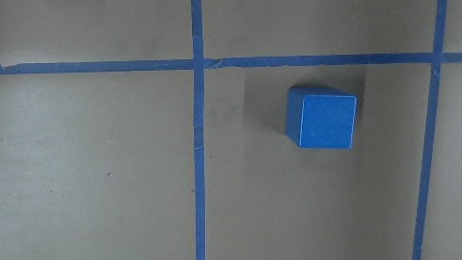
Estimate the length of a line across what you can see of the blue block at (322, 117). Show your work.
Physical span ≈ 6.3 cm
Endpoints: (286, 116), (354, 119)
Span in pixels = √((354 - 286)² + (119 - 116)²) = 68 px
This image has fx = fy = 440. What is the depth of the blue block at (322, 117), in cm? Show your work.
Distance from the camera = focal length · physical span / span in pixels = 440 · 6.3 / 68 = 40.8 cm
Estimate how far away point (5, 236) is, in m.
0.458
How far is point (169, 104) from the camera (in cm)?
43.4
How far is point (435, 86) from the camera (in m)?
0.439
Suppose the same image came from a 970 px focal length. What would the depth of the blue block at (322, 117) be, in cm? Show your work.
Distance from the camera = focal length · physical span / span in pixels = 970 · 6.3 / 68 = 89.9 cm
